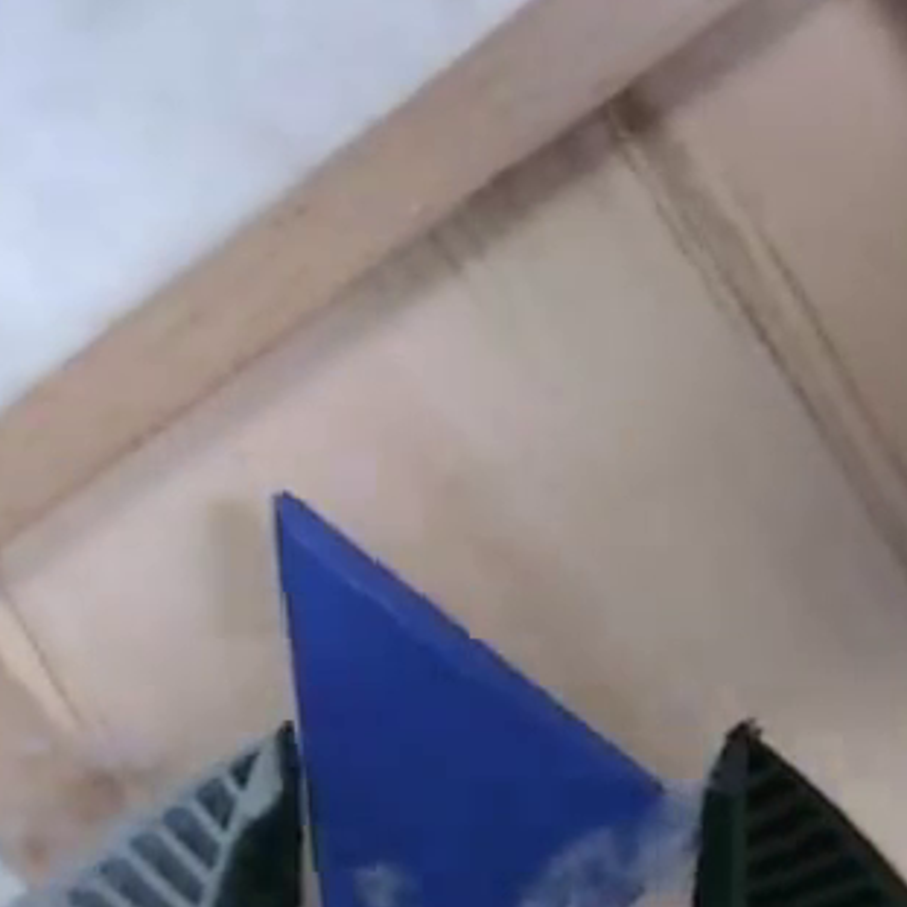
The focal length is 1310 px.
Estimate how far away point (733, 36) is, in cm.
11.9
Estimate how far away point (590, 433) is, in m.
0.129
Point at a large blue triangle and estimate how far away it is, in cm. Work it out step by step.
Position in the image: (450, 777)
Edge pixels: (314, 831), (658, 787)
Size in pixels = sqrt((658 - 314)^2 + (831 - 787)^2) = 347 px
True size ≈ 3.2 cm
Distance from the camera = focal length * true size / size in pixels = 1310 * 3.2 / 347 = 12.1 cm
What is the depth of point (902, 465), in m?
0.129
